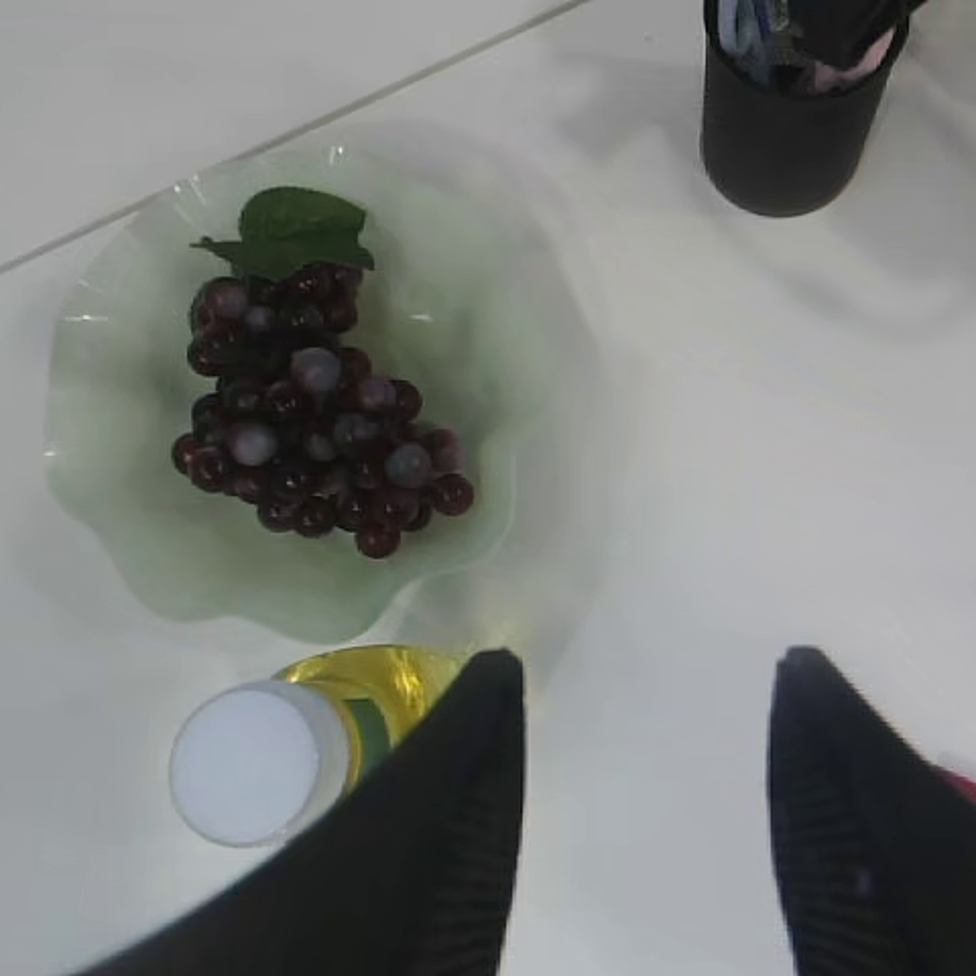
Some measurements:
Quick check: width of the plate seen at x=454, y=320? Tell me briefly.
Looks like 21.4cm.
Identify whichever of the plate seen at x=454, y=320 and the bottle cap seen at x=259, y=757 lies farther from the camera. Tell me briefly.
The plate is further.
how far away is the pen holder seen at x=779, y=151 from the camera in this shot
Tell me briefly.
44.0cm or so.
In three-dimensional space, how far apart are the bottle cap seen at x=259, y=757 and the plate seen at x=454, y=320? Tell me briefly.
Roughly 27.1cm.
